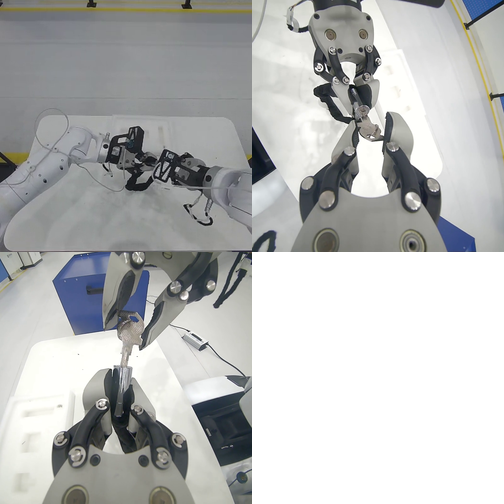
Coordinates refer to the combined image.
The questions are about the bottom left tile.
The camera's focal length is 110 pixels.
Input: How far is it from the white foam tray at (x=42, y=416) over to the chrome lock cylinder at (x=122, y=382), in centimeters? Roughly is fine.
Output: I get 33 cm.
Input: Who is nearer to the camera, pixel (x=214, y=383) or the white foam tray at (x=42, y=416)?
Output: The white foam tray at (x=42, y=416), I think.
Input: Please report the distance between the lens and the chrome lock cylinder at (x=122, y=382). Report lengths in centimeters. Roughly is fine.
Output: I'd estimate 10 cm.
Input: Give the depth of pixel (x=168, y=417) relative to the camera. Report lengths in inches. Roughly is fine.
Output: I'd estimate 13 in.
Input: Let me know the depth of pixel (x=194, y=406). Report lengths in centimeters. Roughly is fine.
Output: Close to 65 cm.
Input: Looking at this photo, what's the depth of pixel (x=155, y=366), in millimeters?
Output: Estimated at 452 mm.
